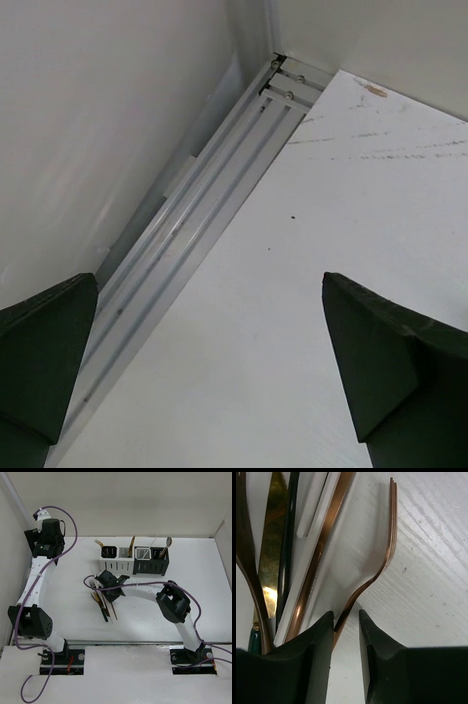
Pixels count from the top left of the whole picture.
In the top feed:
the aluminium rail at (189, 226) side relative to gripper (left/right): left
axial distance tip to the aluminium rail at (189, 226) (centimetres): 25
